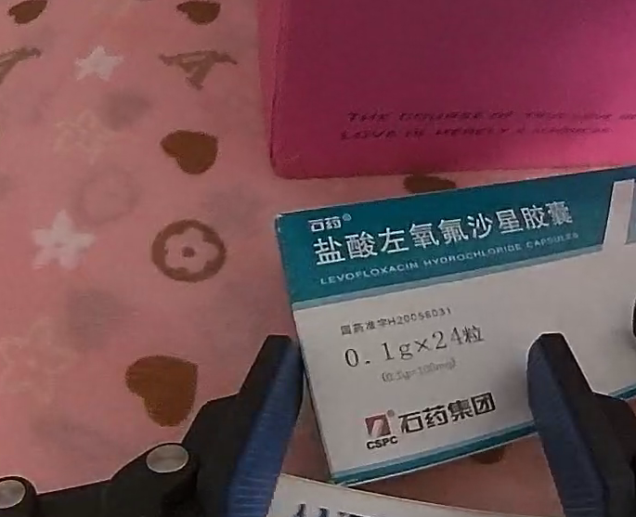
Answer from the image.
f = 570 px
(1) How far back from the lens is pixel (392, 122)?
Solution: 0.156 m
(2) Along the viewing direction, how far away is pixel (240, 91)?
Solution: 0.192 m
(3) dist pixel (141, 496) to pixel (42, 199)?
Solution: 0.118 m
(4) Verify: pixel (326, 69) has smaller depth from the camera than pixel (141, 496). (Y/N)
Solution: N
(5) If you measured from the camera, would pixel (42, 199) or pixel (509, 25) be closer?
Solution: pixel (509, 25)
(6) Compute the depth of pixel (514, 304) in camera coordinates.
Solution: 0.124 m
